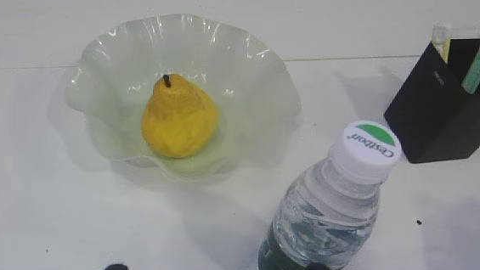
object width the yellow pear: 67 mm
